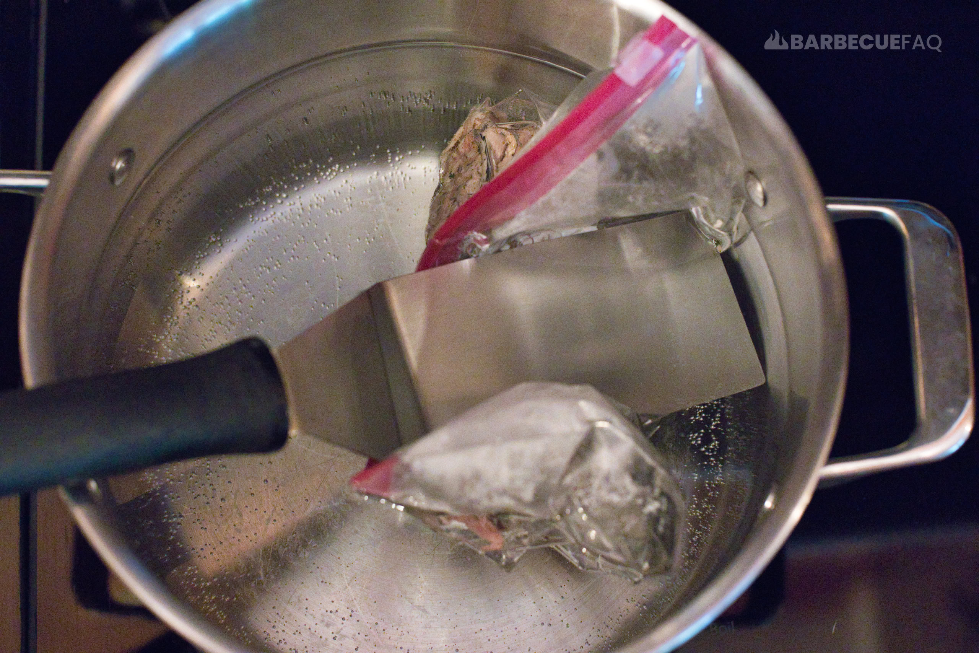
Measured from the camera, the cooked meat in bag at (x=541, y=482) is 280 millimetres away.
